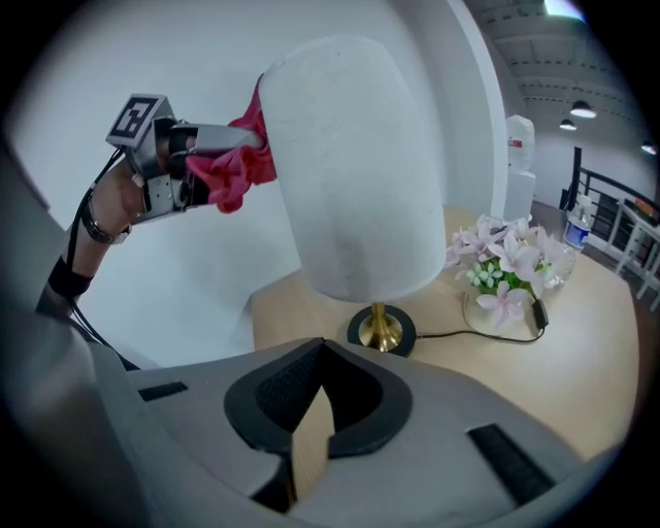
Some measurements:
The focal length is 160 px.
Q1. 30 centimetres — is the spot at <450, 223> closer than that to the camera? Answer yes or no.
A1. No

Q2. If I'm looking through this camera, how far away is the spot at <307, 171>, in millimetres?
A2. ~84 millimetres

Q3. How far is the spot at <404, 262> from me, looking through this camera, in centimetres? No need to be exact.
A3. ~10 centimetres

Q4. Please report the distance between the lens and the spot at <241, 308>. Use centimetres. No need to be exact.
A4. ~55 centimetres

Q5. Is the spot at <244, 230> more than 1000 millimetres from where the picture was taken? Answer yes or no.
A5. No

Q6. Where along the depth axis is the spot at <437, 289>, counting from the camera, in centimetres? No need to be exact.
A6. ~33 centimetres

